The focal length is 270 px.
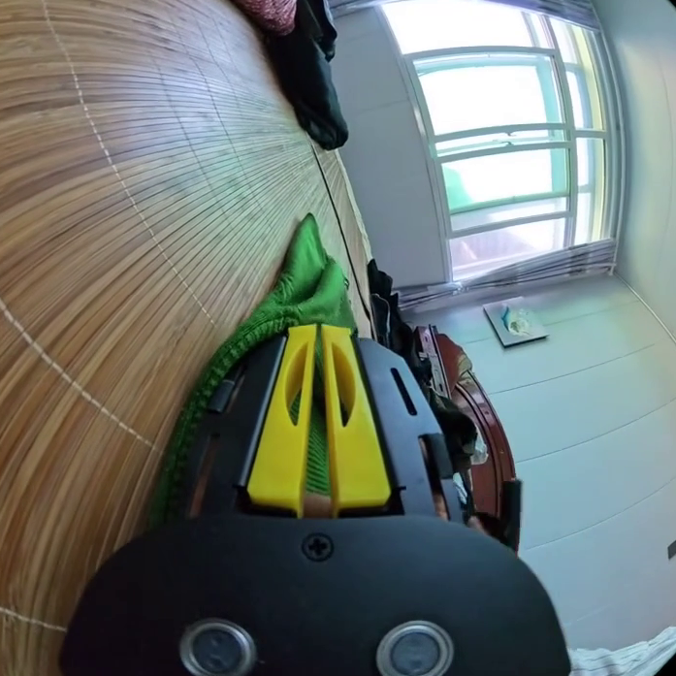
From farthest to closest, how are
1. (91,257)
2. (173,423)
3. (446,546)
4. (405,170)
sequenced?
1. (405,170)
2. (173,423)
3. (91,257)
4. (446,546)

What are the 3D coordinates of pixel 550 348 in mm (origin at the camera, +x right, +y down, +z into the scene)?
(2188, 111, 2328)

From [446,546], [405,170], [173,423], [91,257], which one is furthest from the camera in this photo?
[405,170]

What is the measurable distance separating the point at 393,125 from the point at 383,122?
0.093 meters

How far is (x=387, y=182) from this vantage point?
2405mm

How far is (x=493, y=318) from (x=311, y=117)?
2968 millimetres

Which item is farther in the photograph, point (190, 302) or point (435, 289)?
point (435, 289)

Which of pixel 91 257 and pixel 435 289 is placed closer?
pixel 91 257

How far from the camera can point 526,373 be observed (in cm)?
228.0

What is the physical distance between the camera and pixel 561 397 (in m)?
1.960

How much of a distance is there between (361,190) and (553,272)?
2.500 metres

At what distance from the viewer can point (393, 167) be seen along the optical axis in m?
2.301

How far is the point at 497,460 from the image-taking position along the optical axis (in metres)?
1.789

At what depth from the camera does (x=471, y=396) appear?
7.505ft

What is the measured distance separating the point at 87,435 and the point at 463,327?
3.308 m

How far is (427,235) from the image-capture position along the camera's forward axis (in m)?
2.720

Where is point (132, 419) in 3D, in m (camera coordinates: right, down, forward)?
(-0.105, 0.042, 0.111)

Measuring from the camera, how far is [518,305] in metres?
2.866

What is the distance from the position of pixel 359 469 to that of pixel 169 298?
155mm

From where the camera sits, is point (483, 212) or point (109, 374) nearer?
point (109, 374)

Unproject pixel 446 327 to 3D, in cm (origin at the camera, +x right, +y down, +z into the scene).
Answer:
(128.4, -12.6, 309.2)

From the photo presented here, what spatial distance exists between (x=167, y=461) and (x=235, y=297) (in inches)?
5.89

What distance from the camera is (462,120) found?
196.5cm
